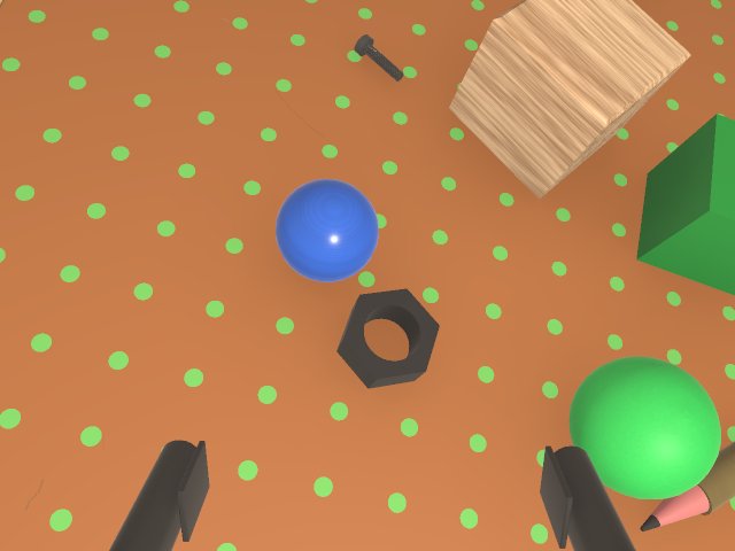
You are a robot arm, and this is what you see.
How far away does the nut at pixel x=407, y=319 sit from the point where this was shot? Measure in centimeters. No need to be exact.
19
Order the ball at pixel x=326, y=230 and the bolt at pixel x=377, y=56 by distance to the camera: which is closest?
ball
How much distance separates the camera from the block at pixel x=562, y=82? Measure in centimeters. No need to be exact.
19
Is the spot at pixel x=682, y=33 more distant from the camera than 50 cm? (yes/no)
No
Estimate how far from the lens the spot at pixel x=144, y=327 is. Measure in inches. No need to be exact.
7
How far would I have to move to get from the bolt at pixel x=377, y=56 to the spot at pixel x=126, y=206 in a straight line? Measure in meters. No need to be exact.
0.10
